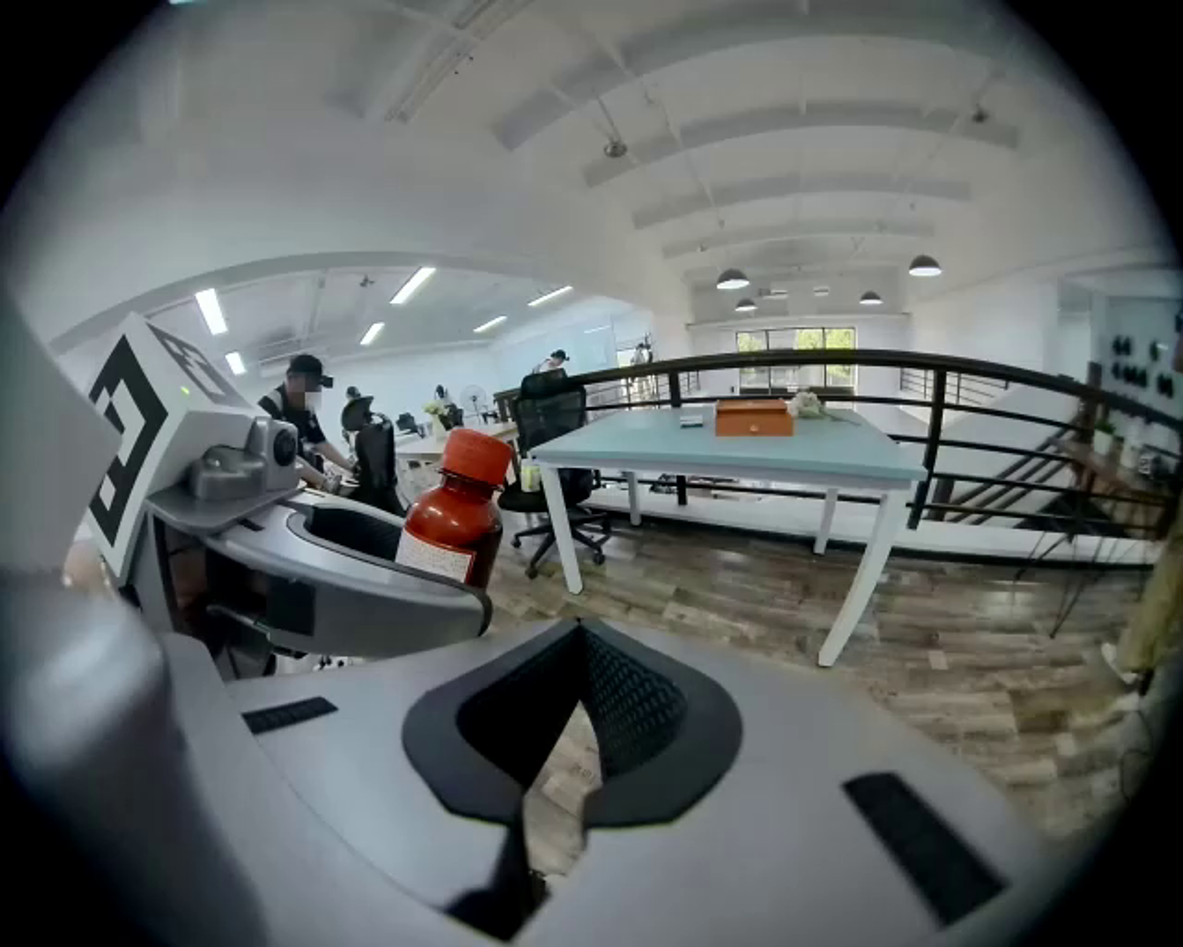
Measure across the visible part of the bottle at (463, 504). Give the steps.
Actual size ≈ 3.3 cm
Endpoints: (424, 493), (499, 515)
Apparent size = √((499 - 424)² + (515 - 493)²) = 78 px
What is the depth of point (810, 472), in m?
0.55
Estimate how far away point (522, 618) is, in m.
1.21
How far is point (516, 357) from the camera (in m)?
5.40
